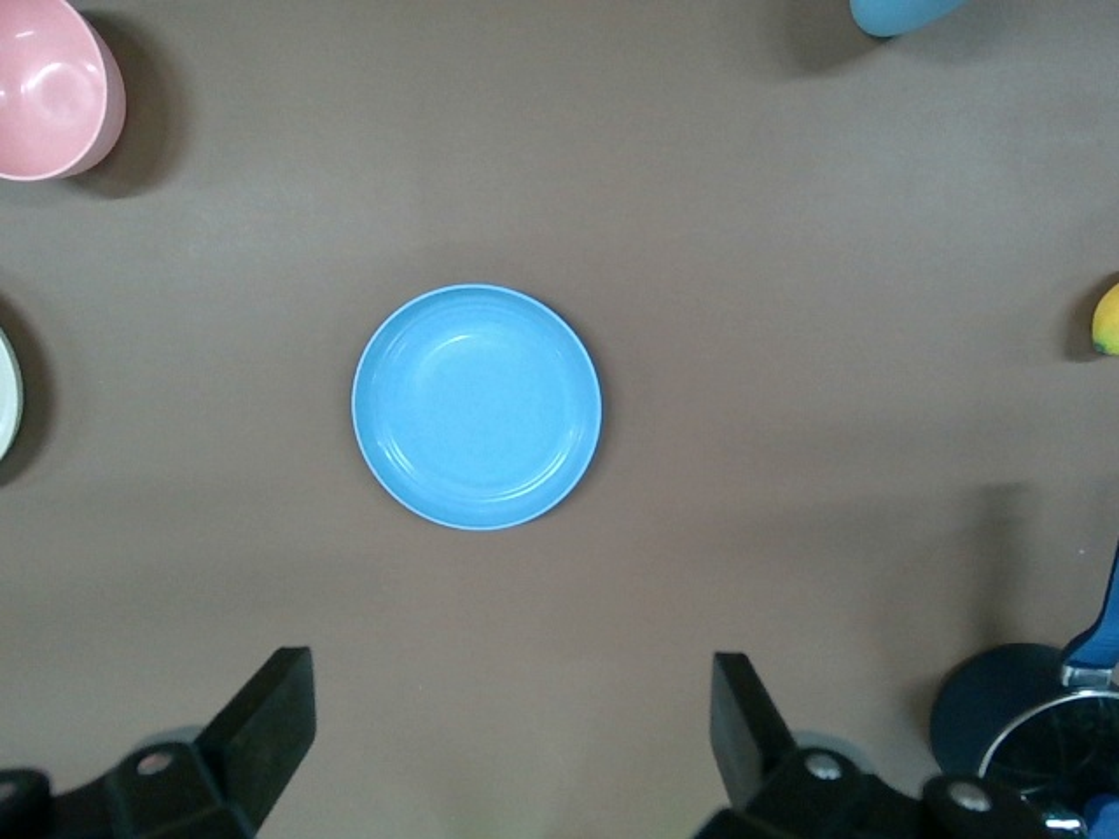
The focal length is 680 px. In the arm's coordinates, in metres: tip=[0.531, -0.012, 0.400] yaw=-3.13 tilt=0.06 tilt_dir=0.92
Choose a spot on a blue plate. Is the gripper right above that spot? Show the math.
Blue plate: pixel (476, 385)
Spot straight below the gripper: (563, 416)
Offset right in the picture ≈ -0.071 m
Offset up in the picture ≈ 0.026 m
Picture right, in the arm's axes = (cos(yaw), sin(yaw)) = (cos(-3.13), sin(-3.13)) = (-1.000, -0.012)
Picture up, in the arm's axes = (-sin(yaw), cos(yaw)) = (0.012, -1.000)
Move = offset right × picture right + offset up × picture up = -0.071 × (-1.000, -0.012) + 0.026 × (0.012, -1.000) = (0.071, -0.025) m
Target = tip + move = (0.531, -0.012) + (0.071, -0.025) = (0.602, -0.037) m
Length of the move = √(0.071² + (-0.025)²) = 0.075 m
Lined up (within 0.02 m)? 0.075 ≥ 0.02, so no
